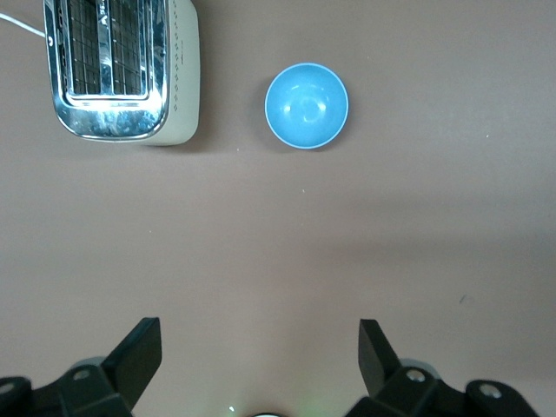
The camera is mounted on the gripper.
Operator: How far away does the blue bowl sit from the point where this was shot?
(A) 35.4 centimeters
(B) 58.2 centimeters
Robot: B
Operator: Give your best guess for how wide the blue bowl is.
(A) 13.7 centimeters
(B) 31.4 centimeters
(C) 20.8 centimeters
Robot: A
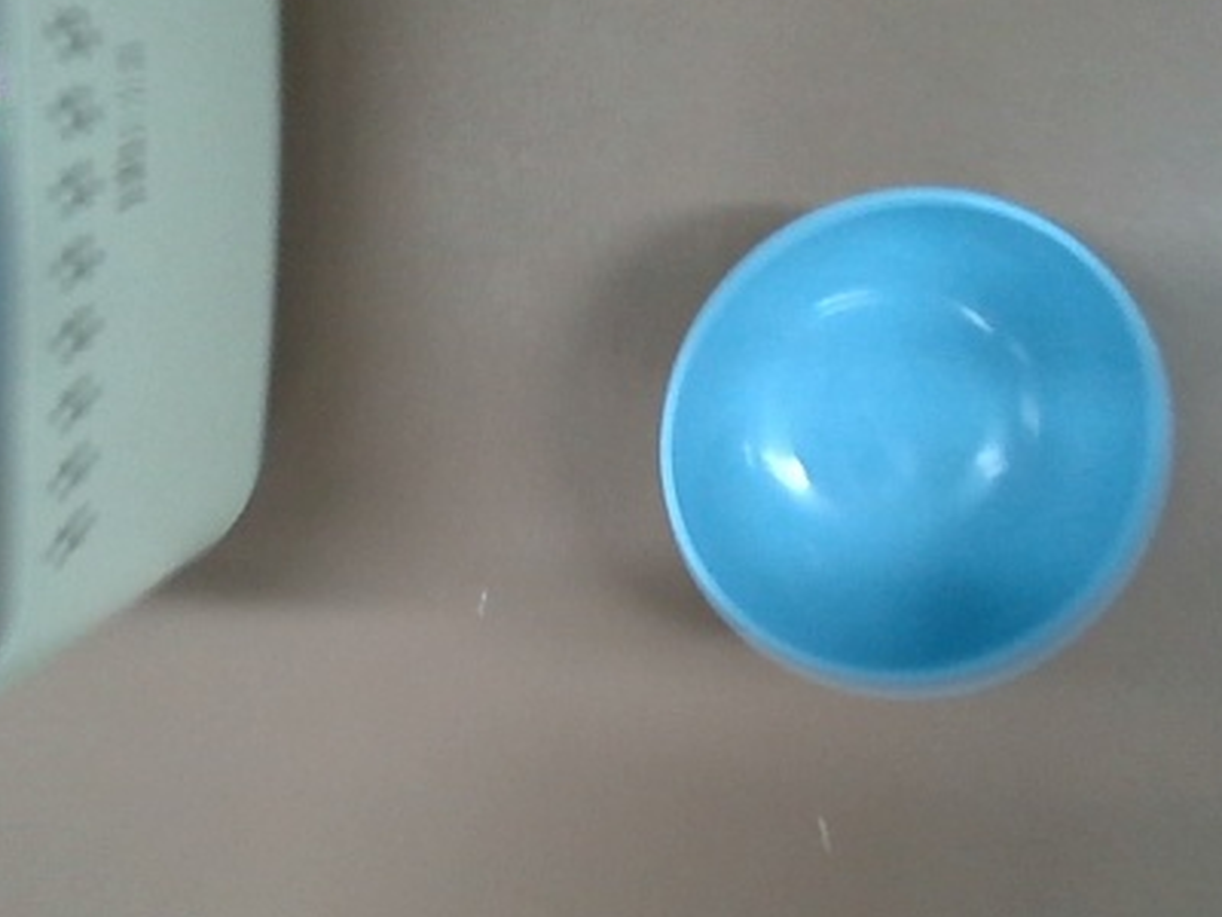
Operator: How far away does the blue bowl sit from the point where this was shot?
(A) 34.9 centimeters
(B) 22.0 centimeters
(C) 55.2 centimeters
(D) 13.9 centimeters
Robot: A
